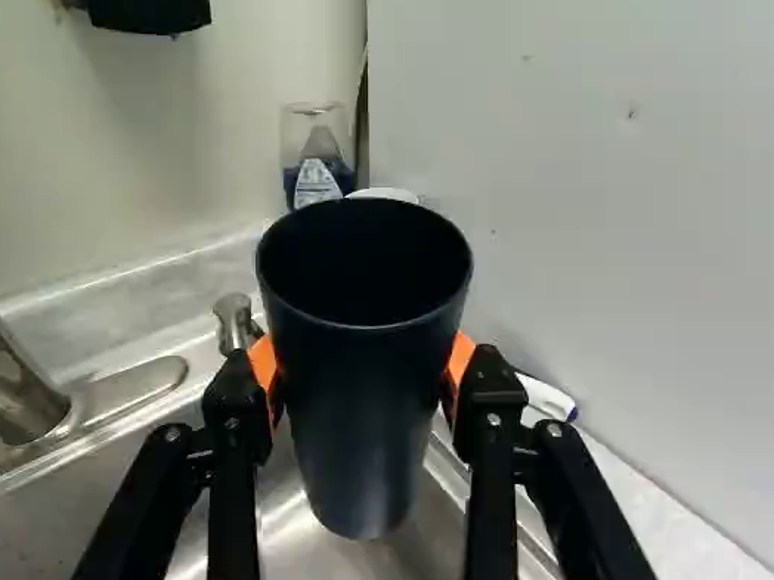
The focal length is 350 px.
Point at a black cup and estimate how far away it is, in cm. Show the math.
Position in the image: (364, 279)
Edge pixels: (350, 199), (413, 491)
Size in the image = √((413 - 350)² + (491 - 199)²) = 299 px
Actual size ≈ 13.2 cm
Depth = focal length · actual size / size in the image = 350 · 13.2 / 299 = 15.5 cm
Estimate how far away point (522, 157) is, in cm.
28.6
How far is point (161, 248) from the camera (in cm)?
42.4
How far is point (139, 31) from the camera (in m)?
0.258
